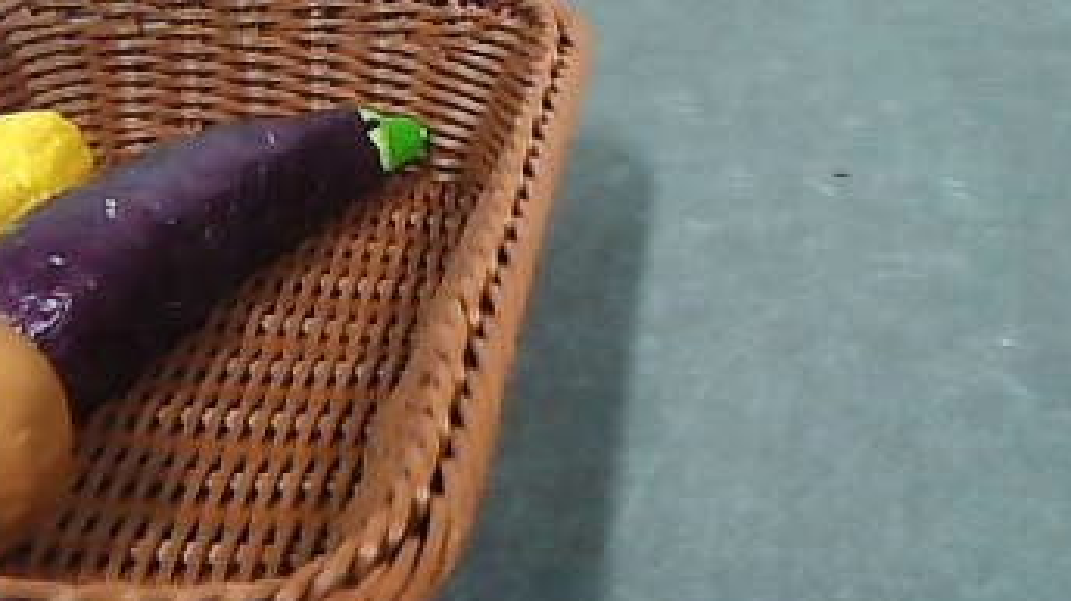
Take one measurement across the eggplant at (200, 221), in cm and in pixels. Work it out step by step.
Physical span ≈ 3.9 cm
Edge pixels: (146, 150), (246, 281)
Apparent span = √((246 − 146)² + (281 − 150)²) = 165 px
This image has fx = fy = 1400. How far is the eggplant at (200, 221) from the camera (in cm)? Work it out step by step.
Distance from the camera = focal length × physical span ÷ apparent span = 1400 × 3.9 ÷ 165 = 33.1 cm
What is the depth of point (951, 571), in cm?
32.7
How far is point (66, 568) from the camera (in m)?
0.286
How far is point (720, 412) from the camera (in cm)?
37.1
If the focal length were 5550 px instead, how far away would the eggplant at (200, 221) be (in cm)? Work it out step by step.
Distance from the camera = focal length × physical span ÷ apparent span = 5550 × 3.9 ÷ 165 = 131.2 cm
